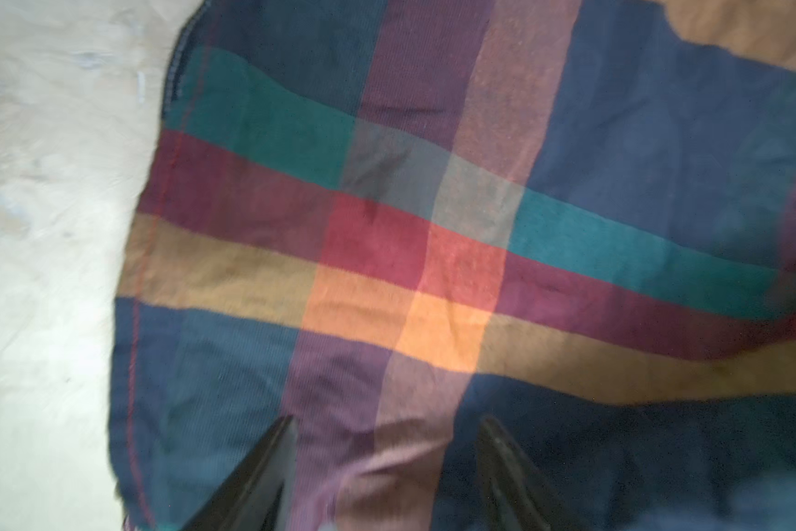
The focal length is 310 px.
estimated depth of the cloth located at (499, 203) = 17.3 centimetres
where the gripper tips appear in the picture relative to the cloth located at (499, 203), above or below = below
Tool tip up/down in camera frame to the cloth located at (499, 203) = up
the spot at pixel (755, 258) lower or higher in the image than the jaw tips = higher
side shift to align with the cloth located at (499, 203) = 6.6 centimetres to the right
